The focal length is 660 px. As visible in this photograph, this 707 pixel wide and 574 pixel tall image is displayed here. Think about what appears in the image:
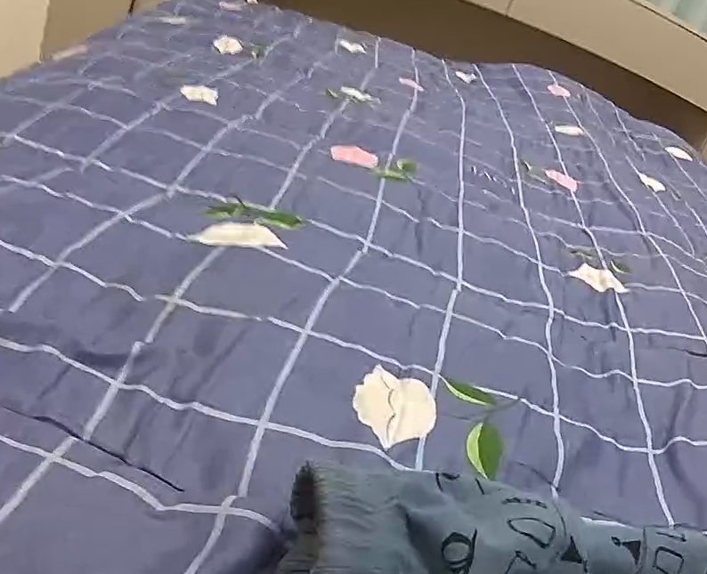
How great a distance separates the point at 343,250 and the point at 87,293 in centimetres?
16.3

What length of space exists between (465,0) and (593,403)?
1512mm

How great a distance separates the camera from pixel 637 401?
37.1cm

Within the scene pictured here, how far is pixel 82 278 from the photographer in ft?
1.01

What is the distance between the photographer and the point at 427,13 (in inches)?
69.06

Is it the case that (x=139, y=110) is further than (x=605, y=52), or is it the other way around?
(x=605, y=52)

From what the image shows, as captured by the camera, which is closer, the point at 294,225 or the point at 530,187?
the point at 294,225

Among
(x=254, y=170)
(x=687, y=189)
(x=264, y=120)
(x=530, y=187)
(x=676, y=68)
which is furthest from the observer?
(x=676, y=68)

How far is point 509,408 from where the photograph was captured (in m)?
0.32

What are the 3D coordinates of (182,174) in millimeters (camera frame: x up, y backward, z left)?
(78, -437, 115)

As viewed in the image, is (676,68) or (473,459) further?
(676,68)

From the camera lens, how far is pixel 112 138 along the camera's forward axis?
46.1cm

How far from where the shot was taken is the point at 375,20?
1.79 meters

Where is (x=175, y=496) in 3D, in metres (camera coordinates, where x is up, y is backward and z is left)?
(-0.070, -0.217, 0.063)

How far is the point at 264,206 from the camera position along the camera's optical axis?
16.83 inches

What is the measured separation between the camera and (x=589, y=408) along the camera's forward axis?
346 millimetres

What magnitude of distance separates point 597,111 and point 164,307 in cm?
101.3

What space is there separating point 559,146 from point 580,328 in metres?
0.50

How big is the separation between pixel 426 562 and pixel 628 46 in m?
1.76

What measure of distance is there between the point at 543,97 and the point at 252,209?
2.624ft

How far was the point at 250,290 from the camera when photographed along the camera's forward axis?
33.8cm

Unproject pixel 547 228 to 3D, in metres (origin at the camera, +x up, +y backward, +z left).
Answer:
(0.057, -0.582, -0.172)

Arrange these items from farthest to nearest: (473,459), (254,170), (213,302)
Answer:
(254,170)
(213,302)
(473,459)
